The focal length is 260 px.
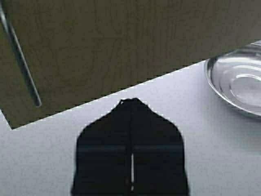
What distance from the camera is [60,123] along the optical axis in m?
0.67

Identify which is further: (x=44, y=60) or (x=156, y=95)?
(x=156, y=95)

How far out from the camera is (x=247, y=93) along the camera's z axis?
2.475ft

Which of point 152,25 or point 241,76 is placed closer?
point 152,25

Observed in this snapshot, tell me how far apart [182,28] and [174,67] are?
0.06 meters

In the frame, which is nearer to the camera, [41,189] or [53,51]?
[53,51]

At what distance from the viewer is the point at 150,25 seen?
301 millimetres

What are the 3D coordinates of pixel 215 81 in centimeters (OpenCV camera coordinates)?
(21.6, -3.0, 76.1)

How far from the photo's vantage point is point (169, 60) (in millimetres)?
359

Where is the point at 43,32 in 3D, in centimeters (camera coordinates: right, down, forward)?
(-9.1, -5.5, 24.2)

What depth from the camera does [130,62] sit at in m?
0.33

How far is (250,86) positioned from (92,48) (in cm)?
61.7

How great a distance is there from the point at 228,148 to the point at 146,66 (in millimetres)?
395

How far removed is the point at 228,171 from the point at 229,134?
4.07 inches

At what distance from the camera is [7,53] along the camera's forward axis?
0.24 m

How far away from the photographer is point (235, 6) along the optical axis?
358mm

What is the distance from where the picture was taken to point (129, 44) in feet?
1.00
